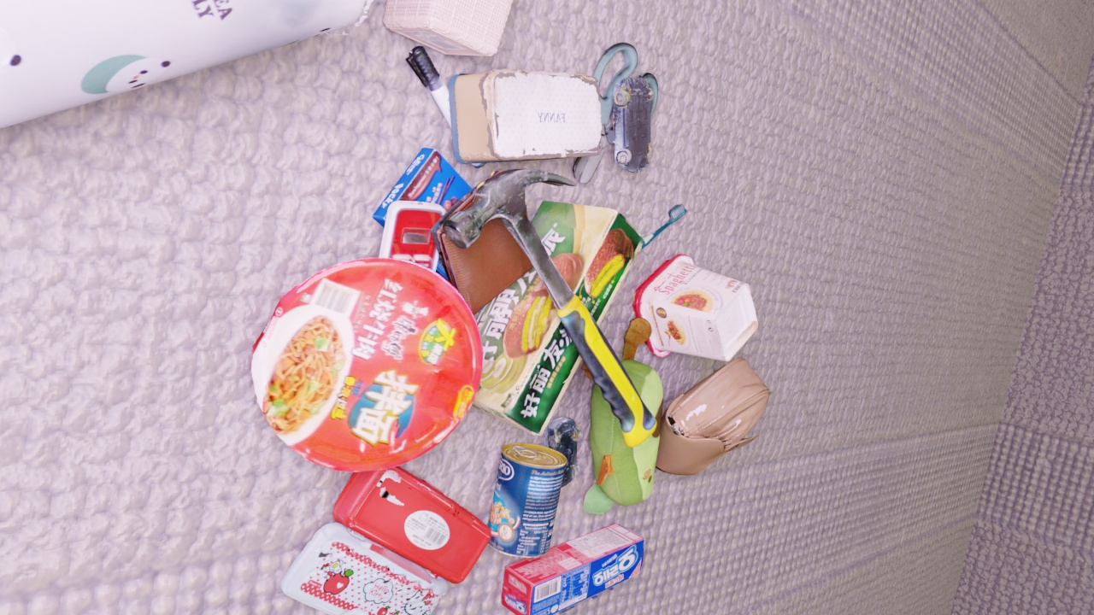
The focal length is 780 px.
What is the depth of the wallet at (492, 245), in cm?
75.3
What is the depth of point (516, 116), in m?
0.744
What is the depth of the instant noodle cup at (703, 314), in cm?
100.5
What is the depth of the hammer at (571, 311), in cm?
75.1
